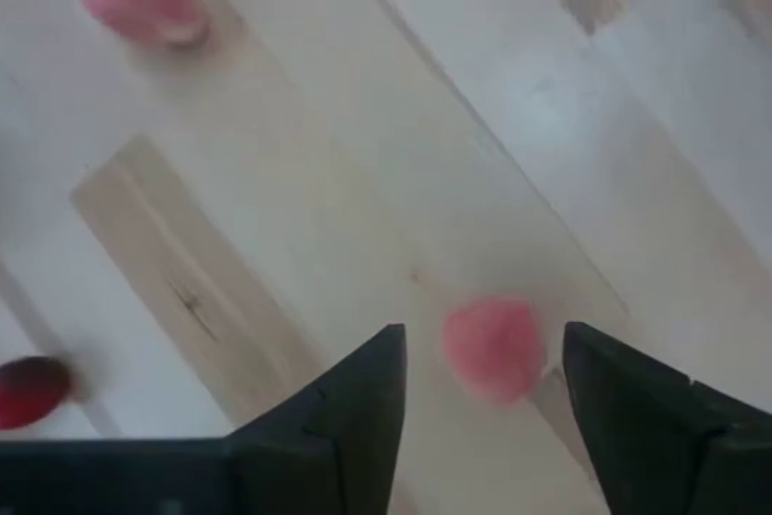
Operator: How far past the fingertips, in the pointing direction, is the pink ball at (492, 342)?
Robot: 2.5 centimetres
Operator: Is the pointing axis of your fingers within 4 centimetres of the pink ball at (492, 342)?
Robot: yes
